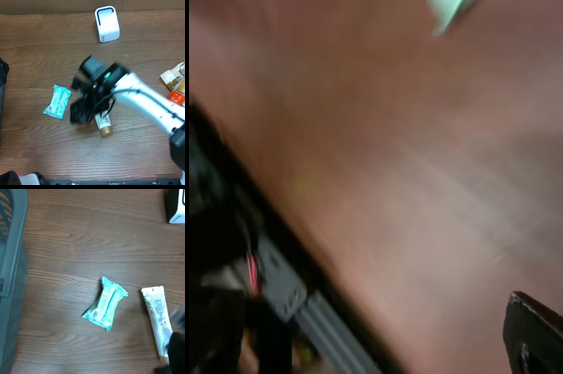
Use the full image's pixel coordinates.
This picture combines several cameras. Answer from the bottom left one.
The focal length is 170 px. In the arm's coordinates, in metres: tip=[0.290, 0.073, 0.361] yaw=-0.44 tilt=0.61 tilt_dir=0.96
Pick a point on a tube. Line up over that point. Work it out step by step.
Tube: at (157, 317)
Going straight down, the gripper lands at: (62, 313)
Offset right in the picture ≈ 0.259 m
Offset up in the picture ≈ -0.007 m
Picture right, in the arm's axes = (cos(yaw), sin(yaw)) = (cos(-0.44), sin(-0.44)) = (0.905, -0.426)
Picture up, in the arm's axes = (-sin(yaw), cos(yaw)) = (0.426, 0.905)
Move = offset right · picture right + offset up · picture up = 0.259 · (0.905, -0.426) + (-0.007) · (0.426, 0.905) = (0.231, -0.117) m
New position = tip + move = (0.290, 0.073) + (0.231, -0.117) = (0.521, -0.044) m
Length of the move = √(0.231² + (-0.117)²) = 0.259 m
Lined up already (within 0.02 m)? 0.259 ≥ 0.02, so no
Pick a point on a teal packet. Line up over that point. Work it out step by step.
Teal packet: at (105, 303)
Going straight down, the gripper lands at: (62, 313)
Offset right in the picture ≈ 0.112 m
Offset up in the picture ≈ 0.030 m
Picture right, in the arm's axes = (cos(yaw), sin(yaw)) = (cos(-0.44), sin(-0.44)) = (0.905, -0.426)
Picture up, in the arm's axes = (-sin(yaw), cos(yaw)) = (0.426, 0.905)
Move = offset right · picture right + offset up · picture up = 0.112 · (0.905, -0.426) + 0.030 · (0.426, 0.905) = (0.114, -0.021) m
New position = tip + move = (0.290, 0.073) + (0.114, -0.021) = (0.404, 0.052) m
Length of the move = √(0.114² + (-0.021)²) = 0.116 m
Lined up already (within 0.02 m)? 0.116 ≥ 0.02, so no
